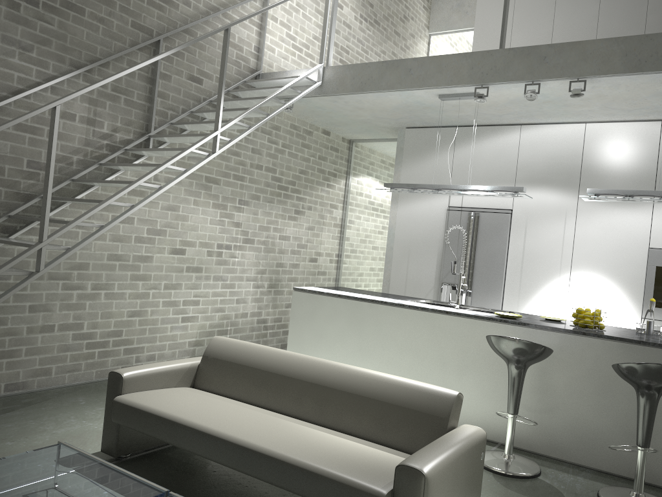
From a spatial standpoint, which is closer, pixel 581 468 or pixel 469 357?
pixel 581 468

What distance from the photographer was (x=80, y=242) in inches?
154

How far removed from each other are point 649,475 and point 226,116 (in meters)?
4.65

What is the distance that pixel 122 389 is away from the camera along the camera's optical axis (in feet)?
11.2

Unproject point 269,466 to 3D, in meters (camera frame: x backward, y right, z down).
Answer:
(-2.70, -0.29, 1.03)

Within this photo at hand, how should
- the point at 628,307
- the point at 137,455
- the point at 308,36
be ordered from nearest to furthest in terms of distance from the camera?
the point at 137,455 < the point at 628,307 < the point at 308,36

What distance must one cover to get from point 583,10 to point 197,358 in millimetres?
7389

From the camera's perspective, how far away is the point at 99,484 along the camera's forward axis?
2.54 m

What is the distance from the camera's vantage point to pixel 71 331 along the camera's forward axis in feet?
16.0

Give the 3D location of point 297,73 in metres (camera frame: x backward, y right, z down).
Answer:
(-6.26, -0.36, -1.91)

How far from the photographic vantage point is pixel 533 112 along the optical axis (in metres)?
5.93

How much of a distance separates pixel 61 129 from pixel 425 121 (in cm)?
397

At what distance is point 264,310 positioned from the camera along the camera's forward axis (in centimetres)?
706

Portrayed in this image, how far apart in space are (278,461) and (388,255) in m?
4.73

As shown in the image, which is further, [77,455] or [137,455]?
[137,455]

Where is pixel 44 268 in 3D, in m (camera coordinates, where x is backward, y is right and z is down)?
(-3.68, -1.84, 0.13)

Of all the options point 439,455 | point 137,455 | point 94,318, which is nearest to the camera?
point 439,455

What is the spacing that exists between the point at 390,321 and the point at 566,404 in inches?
61.1

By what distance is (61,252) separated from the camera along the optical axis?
4.75 metres

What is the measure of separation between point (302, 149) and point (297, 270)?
157cm

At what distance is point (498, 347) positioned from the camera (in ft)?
12.9

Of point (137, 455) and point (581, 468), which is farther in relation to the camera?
point (581, 468)

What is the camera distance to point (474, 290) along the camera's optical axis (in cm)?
656
